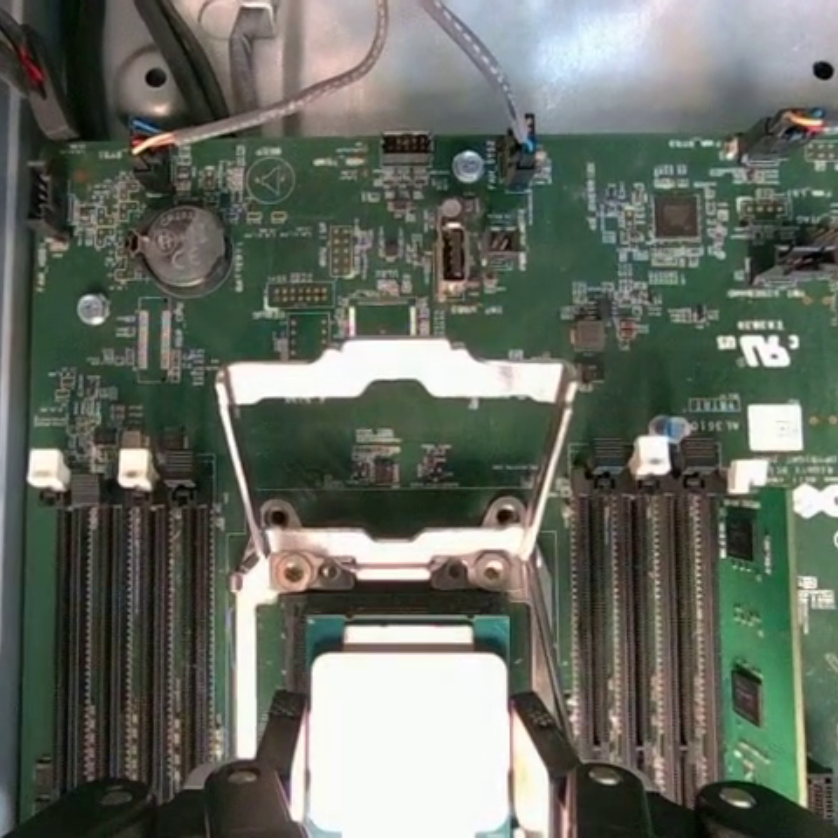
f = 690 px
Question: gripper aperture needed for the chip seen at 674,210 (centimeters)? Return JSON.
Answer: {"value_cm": 1.1}

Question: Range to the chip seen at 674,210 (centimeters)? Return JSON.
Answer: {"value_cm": 17.2}

